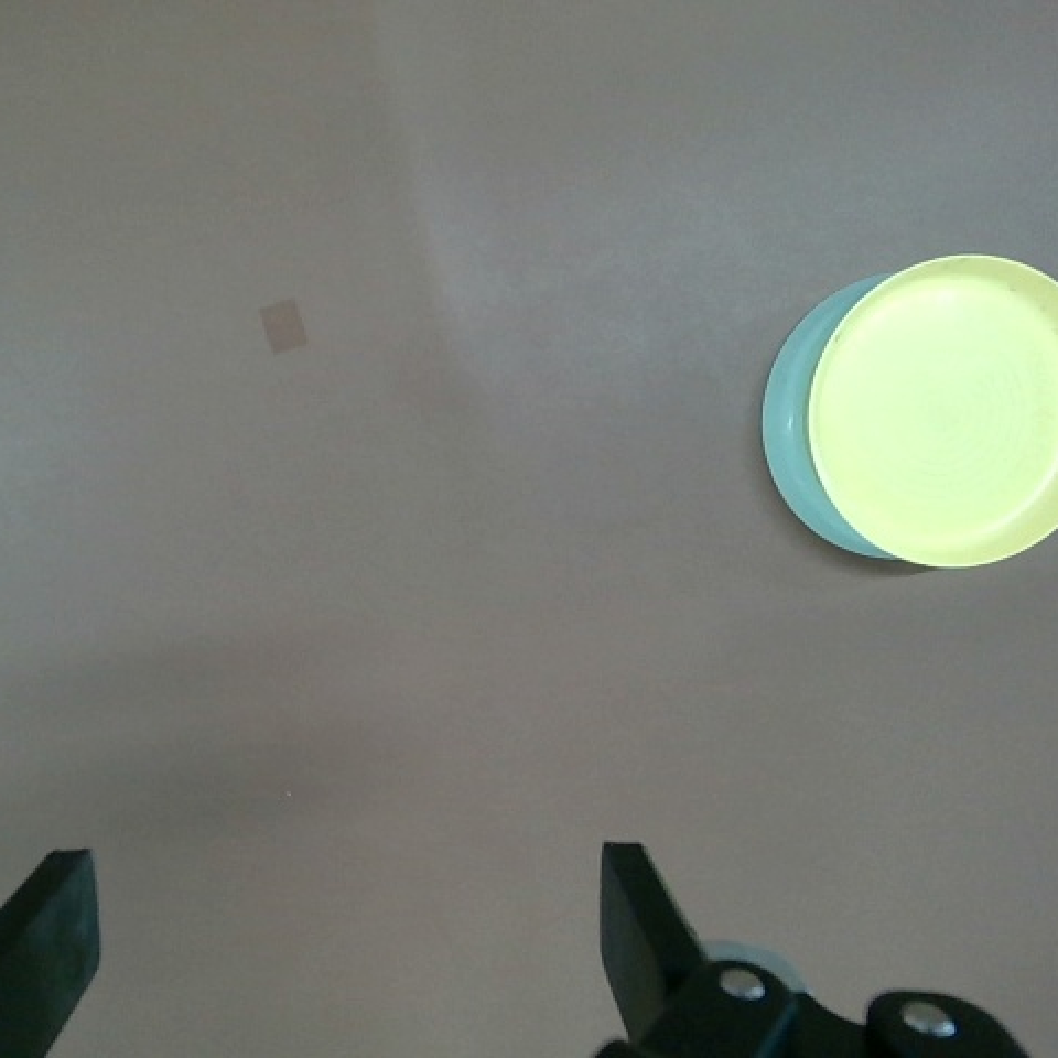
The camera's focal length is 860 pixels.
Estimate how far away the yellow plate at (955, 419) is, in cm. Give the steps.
Actual span ≈ 18.4 cm
Edge pixels: (955, 256), (955, 565)
Span in the image = 565 − 256 = 309 px
Depth = focal length × actual span ÷ span in the image = 860 × 18.4 ÷ 309 = 51.2 cm
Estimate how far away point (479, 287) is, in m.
0.533
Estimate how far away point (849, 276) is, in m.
0.532
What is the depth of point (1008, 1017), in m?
0.579
